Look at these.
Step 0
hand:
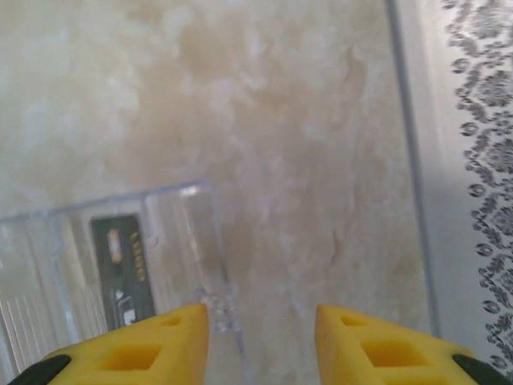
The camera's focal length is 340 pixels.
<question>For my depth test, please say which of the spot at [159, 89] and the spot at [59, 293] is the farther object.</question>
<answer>The spot at [159, 89].</answer>
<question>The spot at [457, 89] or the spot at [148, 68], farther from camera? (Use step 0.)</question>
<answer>The spot at [457, 89].</answer>
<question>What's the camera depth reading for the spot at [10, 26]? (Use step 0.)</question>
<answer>Approx. 166 mm.</answer>
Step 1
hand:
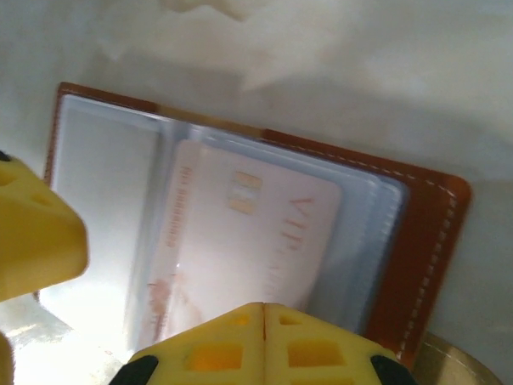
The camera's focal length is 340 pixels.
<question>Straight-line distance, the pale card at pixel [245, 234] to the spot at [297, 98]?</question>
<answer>Approx. 43 mm.</answer>
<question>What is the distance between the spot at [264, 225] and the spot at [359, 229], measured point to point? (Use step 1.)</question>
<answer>Approx. 26 mm.</answer>
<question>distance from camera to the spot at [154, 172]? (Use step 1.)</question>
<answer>Approx. 114 mm.</answer>
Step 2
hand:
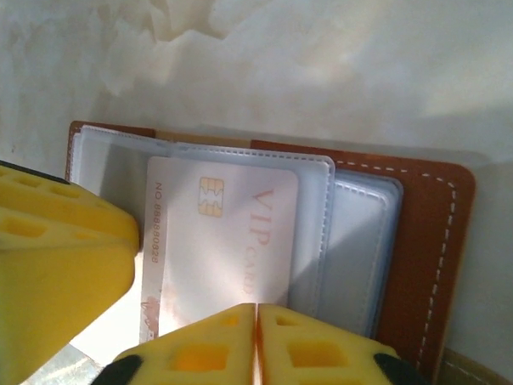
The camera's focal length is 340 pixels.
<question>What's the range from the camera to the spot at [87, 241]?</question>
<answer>Approx. 88 mm.</answer>
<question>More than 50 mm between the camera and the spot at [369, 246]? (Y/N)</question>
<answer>Y.</answer>
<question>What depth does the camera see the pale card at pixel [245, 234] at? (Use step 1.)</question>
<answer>Approx. 98 mm.</answer>
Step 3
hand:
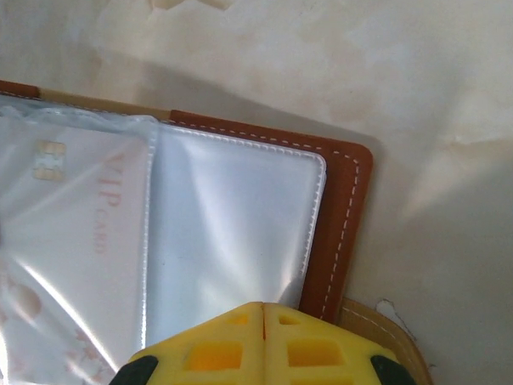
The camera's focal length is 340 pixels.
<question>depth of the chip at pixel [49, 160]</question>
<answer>Approx. 95 mm.</answer>
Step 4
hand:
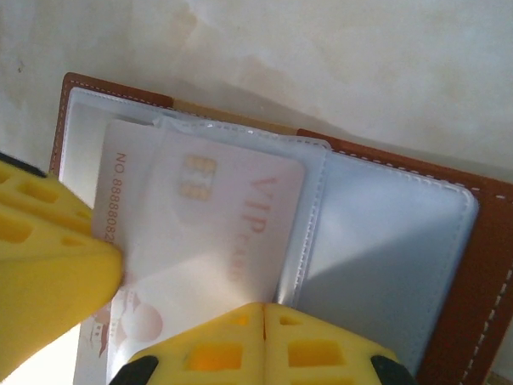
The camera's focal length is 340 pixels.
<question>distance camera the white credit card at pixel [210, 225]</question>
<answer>Approx. 91 mm.</answer>
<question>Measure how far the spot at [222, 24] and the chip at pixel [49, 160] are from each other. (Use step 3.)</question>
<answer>Approx. 68 mm.</answer>
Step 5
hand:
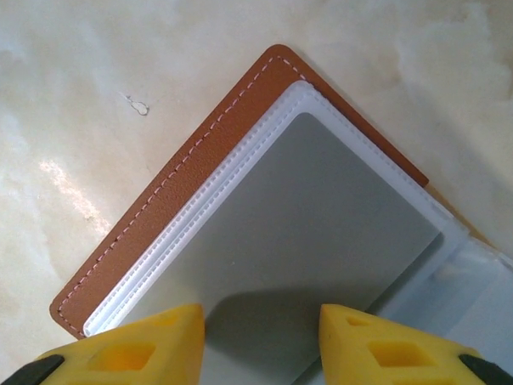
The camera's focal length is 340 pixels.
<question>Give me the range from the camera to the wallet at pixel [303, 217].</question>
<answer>Approx. 93 mm.</answer>
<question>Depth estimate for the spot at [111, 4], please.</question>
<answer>Approx. 96 mm.</answer>
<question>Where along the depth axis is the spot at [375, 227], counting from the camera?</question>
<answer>Approx. 92 mm.</answer>
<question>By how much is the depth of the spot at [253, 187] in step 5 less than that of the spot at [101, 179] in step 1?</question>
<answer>35 mm.</answer>
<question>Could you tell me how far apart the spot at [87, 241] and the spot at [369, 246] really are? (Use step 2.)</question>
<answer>Approx. 72 mm.</answer>
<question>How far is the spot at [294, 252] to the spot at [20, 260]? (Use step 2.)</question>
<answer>Approx. 62 mm.</answer>
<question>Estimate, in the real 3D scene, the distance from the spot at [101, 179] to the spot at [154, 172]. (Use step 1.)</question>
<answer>Approx. 30 mm.</answer>
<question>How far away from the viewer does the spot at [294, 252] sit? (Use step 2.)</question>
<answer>Approx. 87 mm.</answer>
